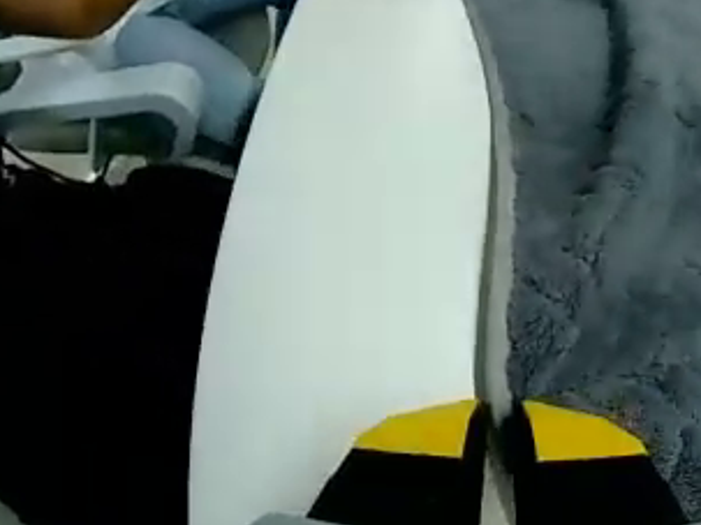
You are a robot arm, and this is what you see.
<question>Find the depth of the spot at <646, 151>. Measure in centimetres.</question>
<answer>18.9 centimetres.</answer>
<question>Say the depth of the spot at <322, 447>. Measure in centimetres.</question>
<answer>12.0 centimetres.</answer>
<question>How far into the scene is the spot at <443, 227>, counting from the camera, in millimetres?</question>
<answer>164 millimetres.</answer>
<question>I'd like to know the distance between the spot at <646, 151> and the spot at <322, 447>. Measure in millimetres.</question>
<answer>185 millimetres.</answer>
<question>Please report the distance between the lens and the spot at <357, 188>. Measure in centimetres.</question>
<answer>17.2 centimetres.</answer>
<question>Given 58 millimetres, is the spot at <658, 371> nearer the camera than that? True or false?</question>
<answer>False.</answer>
